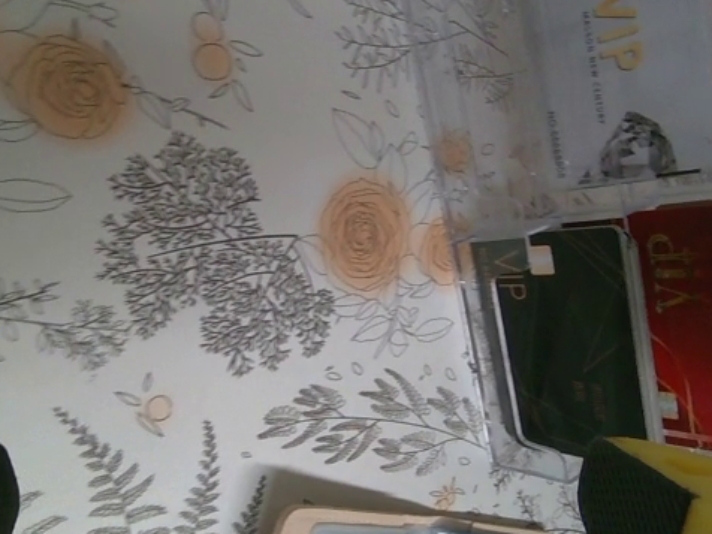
> For someone standing behind the camera and facing the same way, is the red card located at x=687, y=246 to their right or left of the dark card located at x=567, y=313?
Right
> If something is placed just left of the dark card located at x=567, y=313 in the picture, is it on the side of the dark card located at x=567, y=313 that faces the red card located at x=687, y=246?
No
